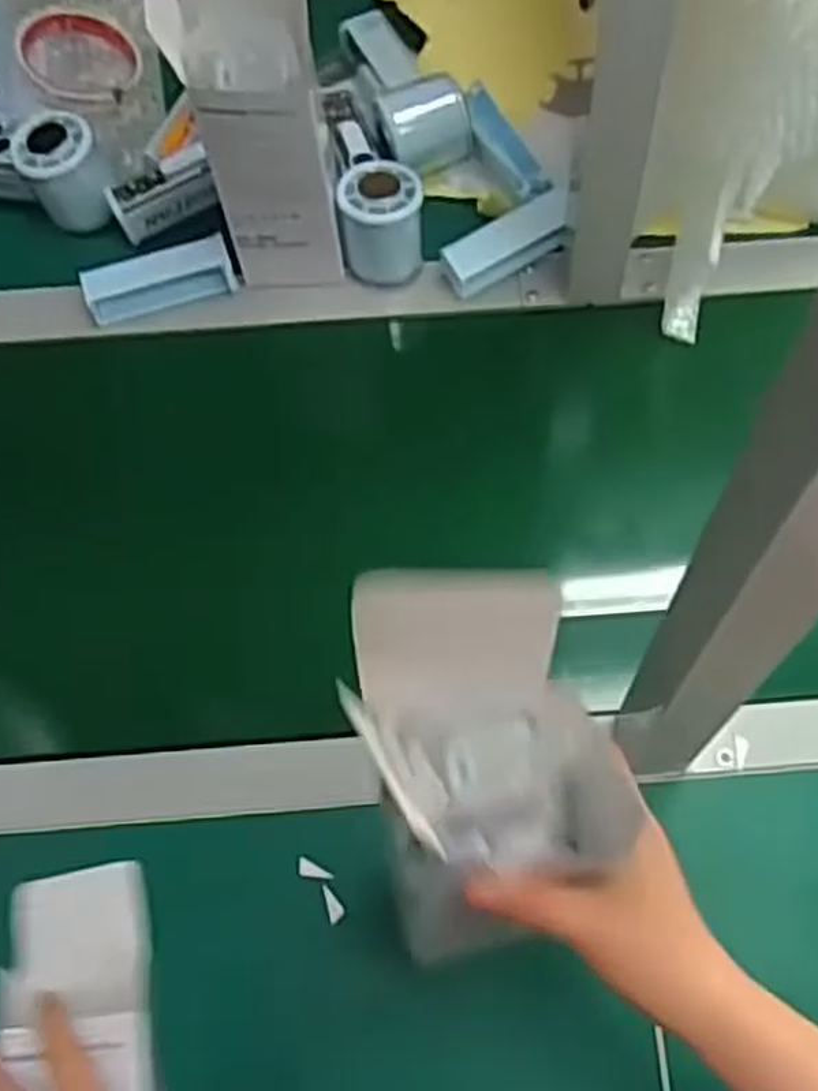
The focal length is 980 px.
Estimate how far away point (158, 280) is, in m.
0.666
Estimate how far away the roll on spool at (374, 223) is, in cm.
68.0
